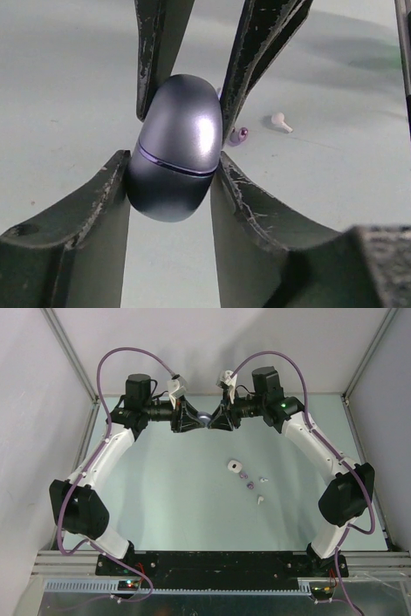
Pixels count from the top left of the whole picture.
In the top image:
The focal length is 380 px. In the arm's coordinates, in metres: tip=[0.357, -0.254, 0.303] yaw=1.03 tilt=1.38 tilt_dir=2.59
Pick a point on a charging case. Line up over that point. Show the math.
Charging case: pixel (175, 147)
Going straight down, the gripper lands at: (161, 262)
Gap right in the image ~ 0.000 m
Gap up in the image ~ -0.009 m, after correcting for the viewing angle (in raw pixels, the point is above the landing spot)
Image right, in the arm's axes = (cos(yaw), sin(yaw)) = (cos(1.03), sin(1.03)) = (0.515, 0.857)
Image up, in the arm's axes = (-sin(yaw), cos(yaw)) = (-0.857, 0.515)
Move = gap right * image right + gap up * image up = 0.000 * (0.515, 0.857) + (-0.009) * (-0.857, 0.515) = (0.008, -0.005) m
Goal = tip + move = (0.357, -0.254) + (0.008, -0.005) = (0.365, -0.259) m
Length of the move = sqrt(0.008**2 + (-0.005)**2) = 0.009 m
Lined up to begin with (within 0.02 m)? 0.009 < 0.02, so yes
